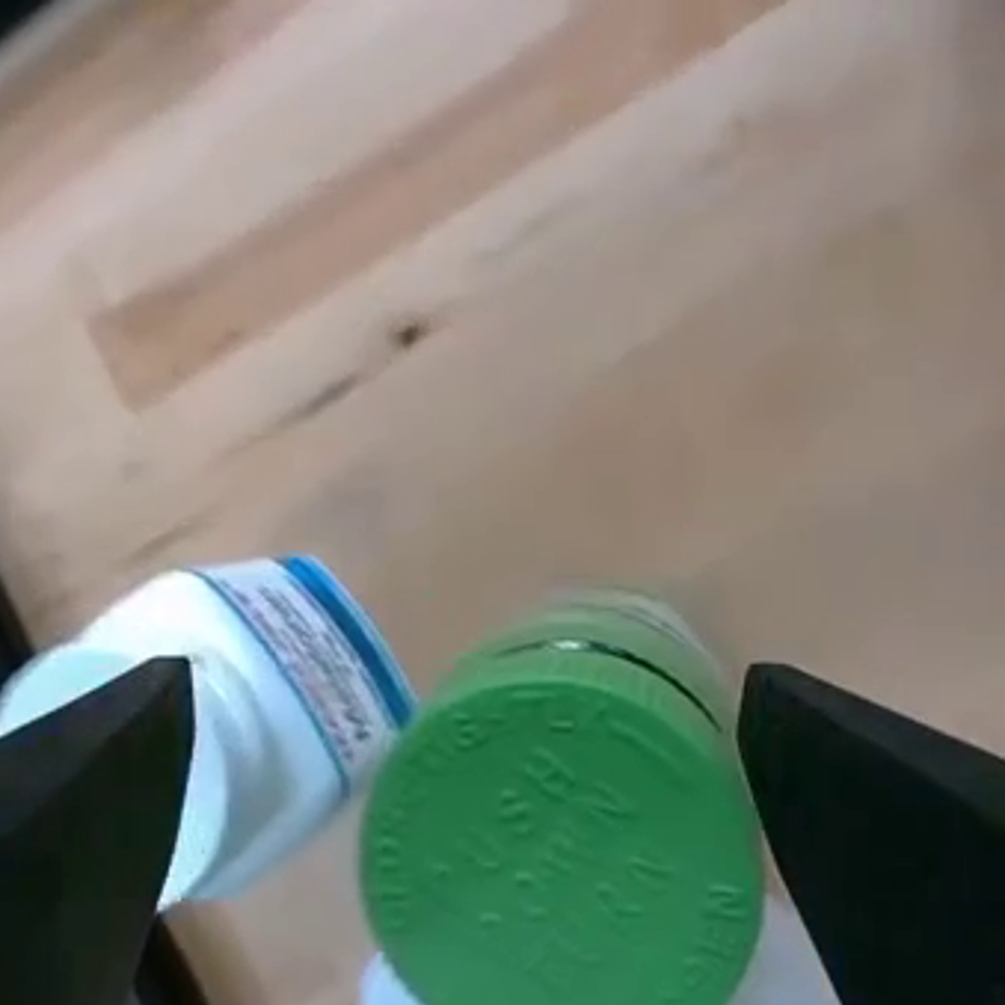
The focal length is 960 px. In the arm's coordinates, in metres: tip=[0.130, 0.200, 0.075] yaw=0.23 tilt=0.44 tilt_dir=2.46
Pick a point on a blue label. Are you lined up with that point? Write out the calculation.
Blue label: at (318, 659)
Spot straight below the gripper: (490, 710)
Gap right in the picture ≈ -0.040 m
Gap up in the picture ≈ -0.002 m
Picture right, in the arm's axes = (cos(yaw), sin(yaw)) = (cos(0.23), sin(0.23)) = (0.974, 0.228)
Picture up, in the arm's axes = (-sin(yaw), cos(yaw)) = (-0.228, 0.974)
Move = gap right × picture right + gap up × picture up = -0.040 × (0.974, 0.228) + (-0.002) × (-0.228, 0.974) = (-0.039, -0.011) m
Target = tip + move = (0.130, 0.200) + (-0.039, -0.011) = (0.091, 0.189) m
Length of the move = √((-0.039)² + (-0.011)²) = 0.041 m
Lined up (within 0.02 m)? 0.041 ≥ 0.02, so no
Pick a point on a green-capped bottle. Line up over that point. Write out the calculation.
Green-capped bottle: at (558, 846)
Spot straight below the gripper: (490, 710)
Gap right in the picture ≈ 0.008 m
Gap up in the picture ≈ -0.013 m
Picture right, in the arm's axes = (cos(yaw), sin(yaw)) = (cos(0.23), sin(0.23)) = (0.974, 0.228)
Picture up, in the arm's axes = (-sin(yaw), cos(yaw)) = (-0.228, 0.974)
Move = gap right × picture right + gap up × picture up = 0.008 × (0.974, 0.228) + (-0.013) × (-0.228, 0.974) = (0.011, -0.011) m
Target = tip + move = (0.130, 0.200) + (0.011, -0.011) = (0.141, 0.189) m
Length of the move = √(0.011² + (-0.011)²) = 0.016 m
Lined up to begin with (within 0.02 m)? 0.016 < 0.02, so yes
